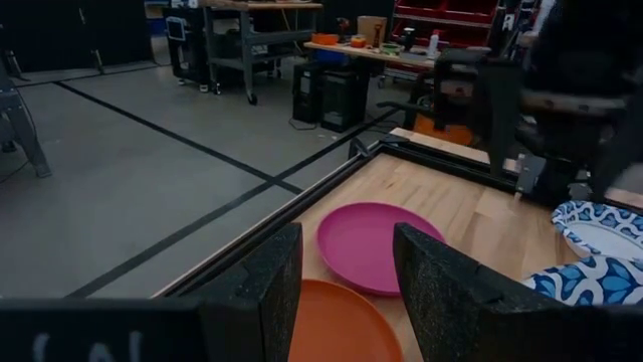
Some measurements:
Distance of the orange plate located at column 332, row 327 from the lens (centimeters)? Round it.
Approximately 38 cm.
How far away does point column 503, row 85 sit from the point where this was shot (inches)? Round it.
Approximately 9 in.
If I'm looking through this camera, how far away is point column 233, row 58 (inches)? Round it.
Approximately 150 in.
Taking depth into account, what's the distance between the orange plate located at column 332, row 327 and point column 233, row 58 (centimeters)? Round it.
Approximately 395 cm.
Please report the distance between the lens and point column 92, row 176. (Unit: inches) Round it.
Approximately 87 in.
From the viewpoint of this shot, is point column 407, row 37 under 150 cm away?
No.
